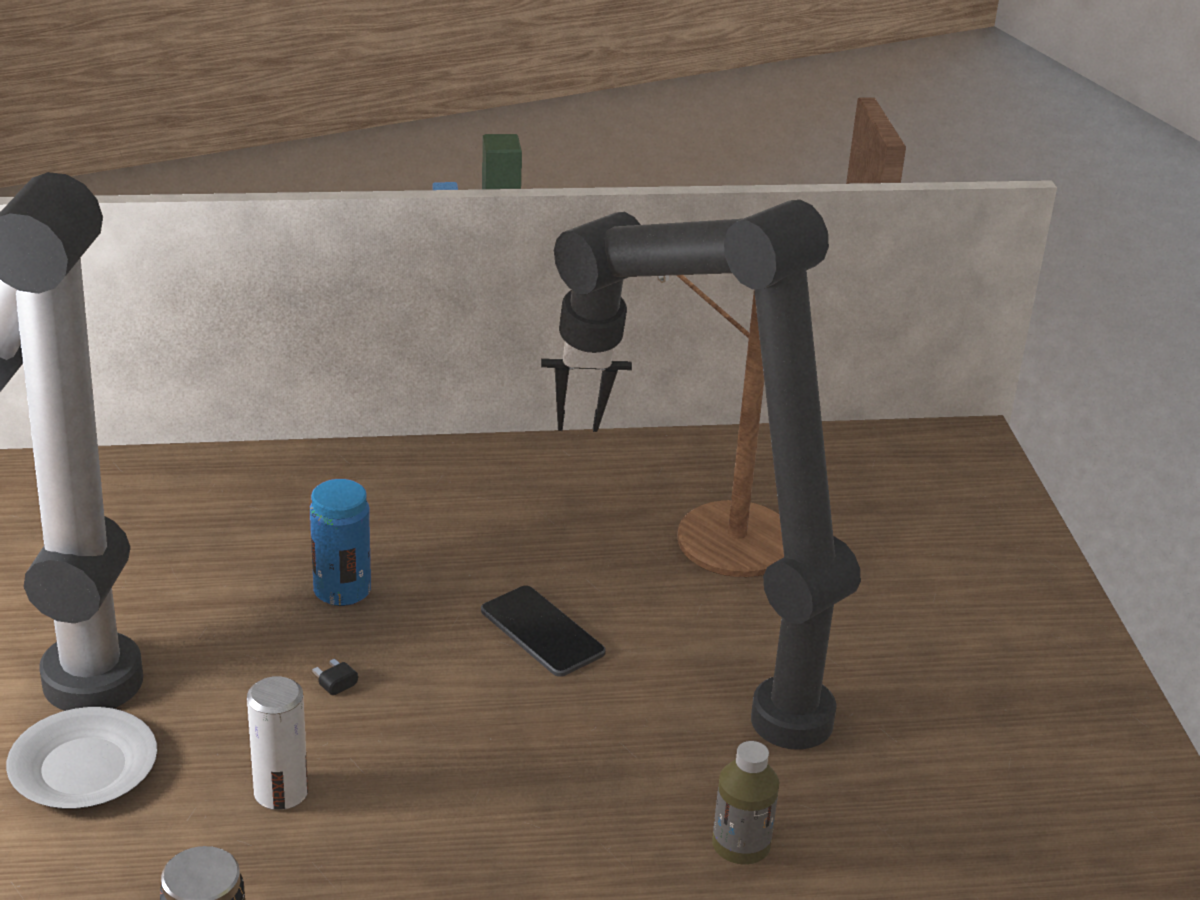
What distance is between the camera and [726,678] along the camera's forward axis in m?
2.048

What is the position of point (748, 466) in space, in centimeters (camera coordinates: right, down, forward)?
(17.3, 1.9, 218.3)

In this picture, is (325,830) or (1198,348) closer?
(325,830)

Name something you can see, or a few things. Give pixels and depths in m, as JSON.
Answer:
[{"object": "phone", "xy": [543, 630], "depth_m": 2.088}, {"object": "jar", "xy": [340, 542], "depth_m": 2.064}]

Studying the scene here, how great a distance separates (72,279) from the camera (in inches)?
67.07

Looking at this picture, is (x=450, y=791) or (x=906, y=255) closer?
(x=450, y=791)

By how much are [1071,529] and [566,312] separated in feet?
6.519

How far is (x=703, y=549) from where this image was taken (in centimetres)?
221.9

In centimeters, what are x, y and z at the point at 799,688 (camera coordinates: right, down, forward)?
(20.5, 24.5, 193.2)

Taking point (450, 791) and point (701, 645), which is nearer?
point (450, 791)

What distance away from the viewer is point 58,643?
6.372 feet

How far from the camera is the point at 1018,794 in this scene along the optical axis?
6.297ft

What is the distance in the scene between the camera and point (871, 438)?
2464 mm

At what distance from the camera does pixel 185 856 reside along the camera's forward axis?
162.4 cm

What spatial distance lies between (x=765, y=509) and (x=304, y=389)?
0.596m

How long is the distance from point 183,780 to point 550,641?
42.8cm

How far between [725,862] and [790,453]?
40.2 cm

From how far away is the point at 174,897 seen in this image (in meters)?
1.587
